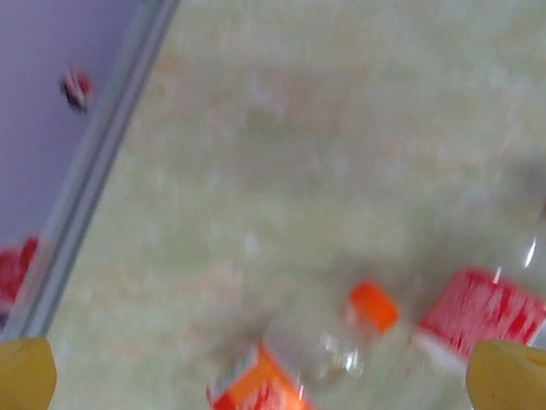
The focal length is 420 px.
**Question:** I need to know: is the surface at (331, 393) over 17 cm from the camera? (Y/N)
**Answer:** Y

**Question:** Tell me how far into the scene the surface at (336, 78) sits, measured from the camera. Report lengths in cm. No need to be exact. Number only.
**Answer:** 34

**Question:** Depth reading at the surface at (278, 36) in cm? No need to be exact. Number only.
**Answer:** 36

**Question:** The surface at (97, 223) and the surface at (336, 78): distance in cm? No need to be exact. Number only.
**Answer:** 22

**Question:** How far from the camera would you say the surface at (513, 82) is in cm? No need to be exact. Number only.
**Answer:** 32

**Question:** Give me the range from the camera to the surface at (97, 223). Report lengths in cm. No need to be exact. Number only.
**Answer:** 32

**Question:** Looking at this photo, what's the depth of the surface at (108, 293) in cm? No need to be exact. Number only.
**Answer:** 30

